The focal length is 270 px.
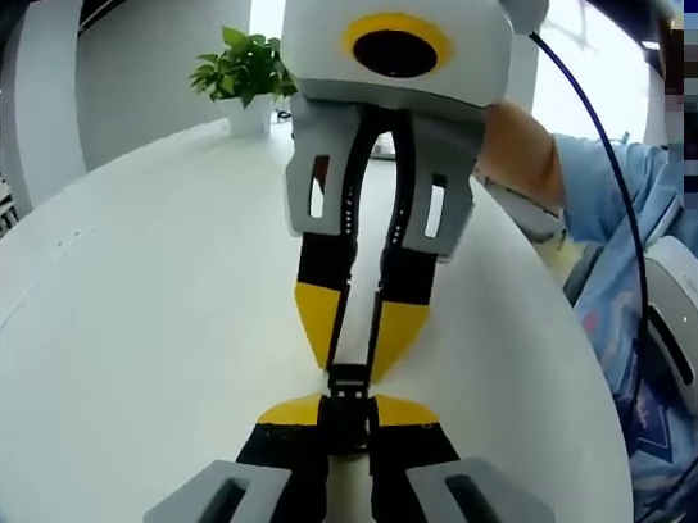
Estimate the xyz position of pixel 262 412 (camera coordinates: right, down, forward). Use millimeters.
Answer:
(-41, 72, 111)

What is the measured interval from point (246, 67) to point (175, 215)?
1.833 feet

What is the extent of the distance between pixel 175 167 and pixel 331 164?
1.721ft

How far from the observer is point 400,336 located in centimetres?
11.2

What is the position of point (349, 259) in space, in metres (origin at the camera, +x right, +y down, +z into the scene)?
(0.000, -0.001, 0.112)

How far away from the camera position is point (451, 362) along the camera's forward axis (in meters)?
0.142

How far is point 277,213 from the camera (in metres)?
0.281

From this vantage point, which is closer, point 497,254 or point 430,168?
point 430,168

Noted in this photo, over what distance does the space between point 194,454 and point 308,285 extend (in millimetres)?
98

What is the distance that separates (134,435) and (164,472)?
28 mm

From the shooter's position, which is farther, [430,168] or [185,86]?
[185,86]

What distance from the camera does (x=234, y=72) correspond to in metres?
0.547

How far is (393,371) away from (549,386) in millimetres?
106

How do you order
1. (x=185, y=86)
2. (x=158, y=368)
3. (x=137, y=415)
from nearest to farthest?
(x=137, y=415), (x=158, y=368), (x=185, y=86)

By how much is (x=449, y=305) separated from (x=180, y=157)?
67.2cm

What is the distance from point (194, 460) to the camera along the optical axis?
0.273ft

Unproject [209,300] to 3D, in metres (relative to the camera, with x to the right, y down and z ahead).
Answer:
(-0.096, 0.027, 0.169)

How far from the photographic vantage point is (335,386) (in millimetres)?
121

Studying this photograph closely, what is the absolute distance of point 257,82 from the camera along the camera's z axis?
0.587 meters

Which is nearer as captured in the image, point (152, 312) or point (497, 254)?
point (152, 312)

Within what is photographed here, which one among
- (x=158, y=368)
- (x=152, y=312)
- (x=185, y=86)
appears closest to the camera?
(x=158, y=368)

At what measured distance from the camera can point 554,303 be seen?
18.7cm

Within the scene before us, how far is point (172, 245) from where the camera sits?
22.1 centimetres
